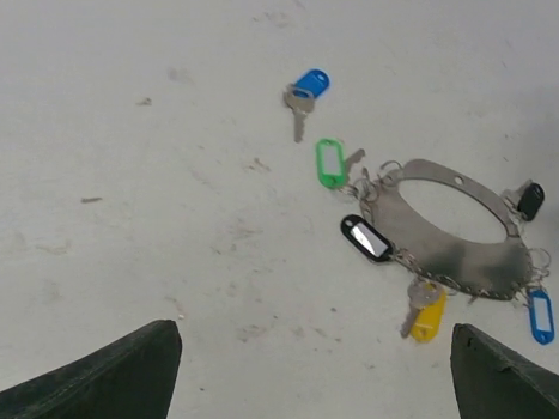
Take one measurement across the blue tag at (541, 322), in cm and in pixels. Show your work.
Physical span: about 5.0 cm
Opposite edges: (538, 287), (544, 343)
Span in the image = sqrt((544 - 538)^2 + (343 - 287)^2) = 56 px
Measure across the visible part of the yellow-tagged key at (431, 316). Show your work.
Physical span: about 4.6 cm
Opposite edges: (419, 342), (443, 292)
Span in the image = sqrt((443 - 419)^2 + (342 - 292)^2) = 55 px
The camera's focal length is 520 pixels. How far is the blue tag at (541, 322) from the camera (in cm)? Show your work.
Distance from the camera = focal length * physical span / span in the image = 520 * 5.0 / 56 = 46.4 cm
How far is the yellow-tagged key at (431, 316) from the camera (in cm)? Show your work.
Distance from the camera = focal length * physical span / span in the image = 520 * 4.6 / 55 = 43.5 cm
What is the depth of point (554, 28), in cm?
62.6
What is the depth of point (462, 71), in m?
0.534
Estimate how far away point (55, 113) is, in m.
0.360
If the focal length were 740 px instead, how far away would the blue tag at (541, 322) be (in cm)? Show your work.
Distance from the camera = focal length * physical span / span in the image = 740 * 5.0 / 56 = 66.1 cm
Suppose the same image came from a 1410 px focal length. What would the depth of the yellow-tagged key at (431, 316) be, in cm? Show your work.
Distance from the camera = focal length * physical span / span in the image = 1410 * 4.6 / 55 = 117.9 cm
